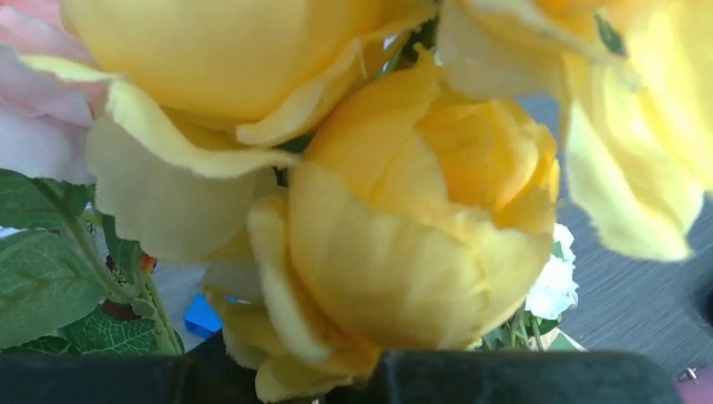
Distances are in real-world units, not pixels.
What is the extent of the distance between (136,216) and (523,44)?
5.2cm

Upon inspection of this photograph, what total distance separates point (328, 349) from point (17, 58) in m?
0.055

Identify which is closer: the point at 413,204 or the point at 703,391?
the point at 413,204

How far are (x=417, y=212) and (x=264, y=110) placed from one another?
0.023 m

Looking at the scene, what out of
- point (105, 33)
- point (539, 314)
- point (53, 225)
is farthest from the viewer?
point (539, 314)

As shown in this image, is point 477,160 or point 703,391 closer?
point 477,160

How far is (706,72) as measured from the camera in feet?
0.183

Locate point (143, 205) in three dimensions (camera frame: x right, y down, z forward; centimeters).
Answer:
(-2.8, 0.0, 6.1)

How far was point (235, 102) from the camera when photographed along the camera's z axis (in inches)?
2.33

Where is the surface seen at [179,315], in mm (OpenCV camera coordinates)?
(-150, 96, 388)

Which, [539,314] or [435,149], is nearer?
[435,149]

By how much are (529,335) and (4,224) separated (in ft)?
1.243

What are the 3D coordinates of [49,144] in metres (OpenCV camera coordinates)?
(-0.044, -0.008, 0.065)

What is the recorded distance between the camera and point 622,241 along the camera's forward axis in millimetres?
62

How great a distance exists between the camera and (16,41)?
59 mm

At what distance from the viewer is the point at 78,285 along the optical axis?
0.369 feet

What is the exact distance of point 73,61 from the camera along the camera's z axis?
59 millimetres

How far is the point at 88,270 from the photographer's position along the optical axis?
0.113 metres

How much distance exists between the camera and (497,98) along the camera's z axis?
0.196ft

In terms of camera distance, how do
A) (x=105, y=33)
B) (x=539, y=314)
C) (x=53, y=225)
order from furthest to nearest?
(x=539, y=314) → (x=53, y=225) → (x=105, y=33)

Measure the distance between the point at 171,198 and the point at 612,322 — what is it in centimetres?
53.3

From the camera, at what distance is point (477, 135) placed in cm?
6.2
